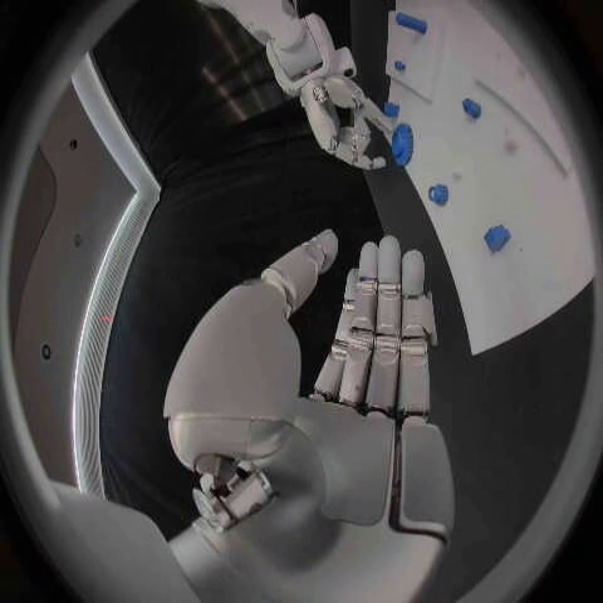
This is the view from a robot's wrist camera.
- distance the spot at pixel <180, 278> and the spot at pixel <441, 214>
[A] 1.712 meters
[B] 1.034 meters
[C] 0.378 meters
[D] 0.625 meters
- [B]
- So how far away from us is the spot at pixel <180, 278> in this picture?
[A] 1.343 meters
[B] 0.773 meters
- [B]
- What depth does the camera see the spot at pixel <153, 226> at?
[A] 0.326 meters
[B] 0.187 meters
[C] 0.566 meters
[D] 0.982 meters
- [D]
